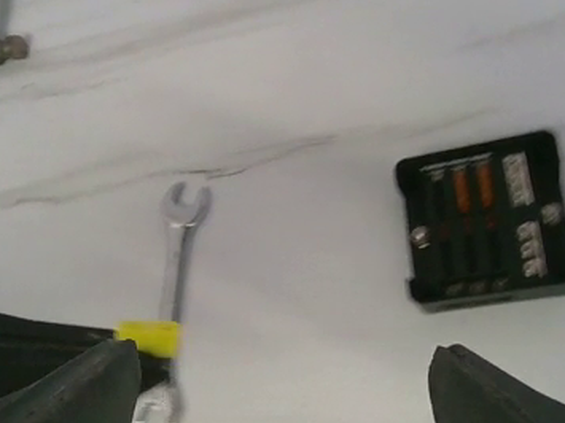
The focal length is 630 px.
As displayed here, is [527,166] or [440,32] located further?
[440,32]

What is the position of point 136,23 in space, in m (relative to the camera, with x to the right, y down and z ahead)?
(-0.118, -0.151, 0.525)

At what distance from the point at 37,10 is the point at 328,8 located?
28.2cm

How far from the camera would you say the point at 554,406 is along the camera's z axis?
0.325 feet

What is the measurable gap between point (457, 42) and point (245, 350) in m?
0.24

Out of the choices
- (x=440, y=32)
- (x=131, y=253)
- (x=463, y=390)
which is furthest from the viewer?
(x=131, y=253)

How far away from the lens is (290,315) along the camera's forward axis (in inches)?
15.22

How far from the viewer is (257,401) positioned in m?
0.38

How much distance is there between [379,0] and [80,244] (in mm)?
276

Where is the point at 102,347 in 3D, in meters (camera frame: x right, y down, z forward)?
(-0.039, 0.029, 0.133)

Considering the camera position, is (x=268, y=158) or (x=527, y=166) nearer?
(x=527, y=166)

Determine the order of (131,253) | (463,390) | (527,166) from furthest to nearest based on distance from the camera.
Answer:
(131,253), (527,166), (463,390)

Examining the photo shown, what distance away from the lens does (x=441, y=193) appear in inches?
13.76

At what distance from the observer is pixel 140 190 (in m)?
0.47

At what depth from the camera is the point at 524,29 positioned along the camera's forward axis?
391 mm

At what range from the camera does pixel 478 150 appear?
1.139 feet

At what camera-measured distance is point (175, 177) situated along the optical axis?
457 mm

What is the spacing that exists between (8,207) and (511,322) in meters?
0.40

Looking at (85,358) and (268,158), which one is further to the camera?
(268,158)

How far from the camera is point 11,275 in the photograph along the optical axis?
0.49 meters

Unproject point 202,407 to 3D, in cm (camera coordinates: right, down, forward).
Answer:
(-5.1, 12.5, 38.9)

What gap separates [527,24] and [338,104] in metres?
0.12

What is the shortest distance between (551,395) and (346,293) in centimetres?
12.8
